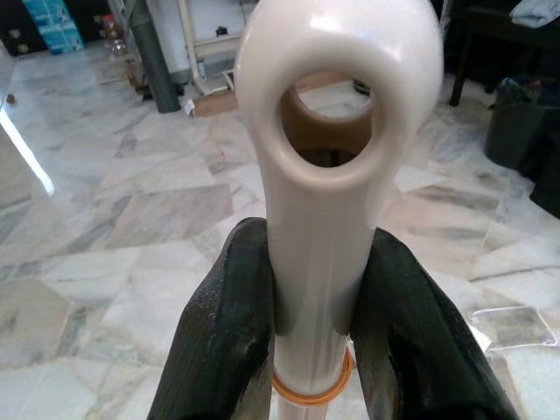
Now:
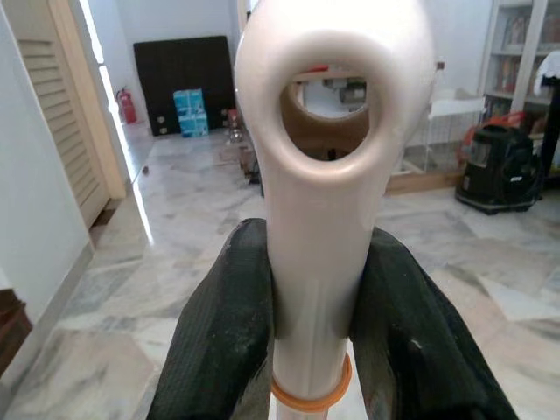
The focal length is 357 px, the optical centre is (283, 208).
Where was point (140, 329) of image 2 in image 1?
[46, 270]
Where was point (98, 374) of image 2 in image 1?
[7, 323]
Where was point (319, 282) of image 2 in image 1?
moved
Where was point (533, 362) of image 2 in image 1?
[421, 223]
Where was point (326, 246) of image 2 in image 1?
moved
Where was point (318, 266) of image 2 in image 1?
moved
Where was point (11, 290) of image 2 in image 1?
out of view
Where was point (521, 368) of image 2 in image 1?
[411, 230]
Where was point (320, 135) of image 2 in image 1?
on the gripper
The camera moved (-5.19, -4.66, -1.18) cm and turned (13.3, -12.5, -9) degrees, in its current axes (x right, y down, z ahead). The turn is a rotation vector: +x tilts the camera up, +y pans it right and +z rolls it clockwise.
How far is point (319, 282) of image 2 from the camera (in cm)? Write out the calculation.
Match in image 1: it moved, so can't triangulate
Depth ≈ 7.0 cm
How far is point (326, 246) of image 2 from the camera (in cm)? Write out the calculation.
Match in image 1: it moved, so can't triangulate
Depth ≈ 6.5 cm
